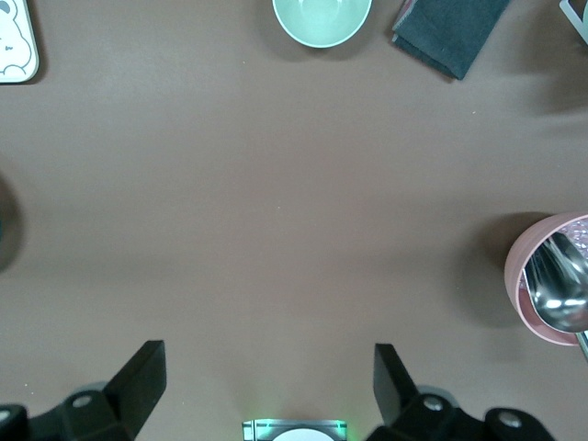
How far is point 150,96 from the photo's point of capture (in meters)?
0.504

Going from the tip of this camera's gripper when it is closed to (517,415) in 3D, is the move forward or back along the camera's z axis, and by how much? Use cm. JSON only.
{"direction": "back", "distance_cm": 6.9}

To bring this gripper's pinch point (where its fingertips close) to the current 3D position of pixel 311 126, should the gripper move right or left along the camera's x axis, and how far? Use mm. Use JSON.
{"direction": "right", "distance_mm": 33}

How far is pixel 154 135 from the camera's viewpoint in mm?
519

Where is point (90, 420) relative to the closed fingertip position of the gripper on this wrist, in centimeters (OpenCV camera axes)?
(-4.6, -0.5, -6.7)

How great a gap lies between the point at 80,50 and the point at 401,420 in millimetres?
588

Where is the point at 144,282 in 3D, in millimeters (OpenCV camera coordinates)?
(-251, 100, 586)

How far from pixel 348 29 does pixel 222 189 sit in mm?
279

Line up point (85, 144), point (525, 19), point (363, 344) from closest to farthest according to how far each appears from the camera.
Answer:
point (525, 19) → point (85, 144) → point (363, 344)

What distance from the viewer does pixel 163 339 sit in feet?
2.020

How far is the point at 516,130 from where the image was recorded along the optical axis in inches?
19.98

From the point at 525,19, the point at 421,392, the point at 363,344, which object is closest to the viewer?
the point at 421,392

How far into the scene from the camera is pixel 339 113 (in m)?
0.506

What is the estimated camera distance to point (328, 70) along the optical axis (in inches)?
19.30

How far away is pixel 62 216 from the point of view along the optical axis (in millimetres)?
556

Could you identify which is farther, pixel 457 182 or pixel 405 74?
pixel 457 182

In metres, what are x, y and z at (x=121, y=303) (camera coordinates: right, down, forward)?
(-0.295, 0.138, 0.598)

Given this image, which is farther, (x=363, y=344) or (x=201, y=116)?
(x=363, y=344)

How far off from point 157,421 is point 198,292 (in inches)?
11.41

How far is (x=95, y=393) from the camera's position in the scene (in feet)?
0.358

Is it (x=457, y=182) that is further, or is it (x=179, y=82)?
(x=457, y=182)

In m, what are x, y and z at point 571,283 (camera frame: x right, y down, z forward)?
(0.392, 0.088, 0.502)

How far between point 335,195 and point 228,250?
191mm

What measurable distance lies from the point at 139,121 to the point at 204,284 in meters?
0.270

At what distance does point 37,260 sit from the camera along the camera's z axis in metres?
0.578

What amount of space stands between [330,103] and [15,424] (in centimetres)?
48.0

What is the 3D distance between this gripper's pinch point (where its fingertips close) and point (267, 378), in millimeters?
523
